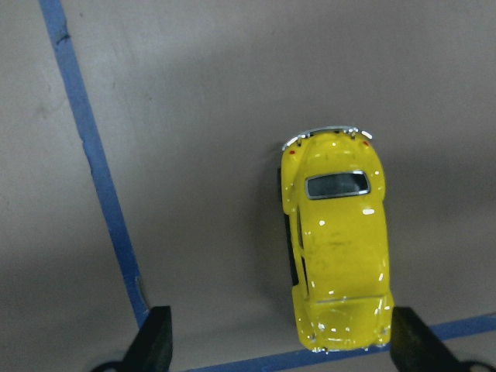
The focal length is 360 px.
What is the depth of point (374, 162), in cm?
15.8
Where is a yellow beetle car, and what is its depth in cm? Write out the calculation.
Location: (337, 248)
Edge pixels: (329, 128), (344, 349)
Size in the image = sqrt((344 - 329)^2 + (349 - 128)^2) = 222 px
Physical size: about 10.2 cm
Distance = focal length * physical size / size in the image = 360 * 10.2 / 222 = 16.5 cm
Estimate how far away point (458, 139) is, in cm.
17.3
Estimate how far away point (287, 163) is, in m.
0.162
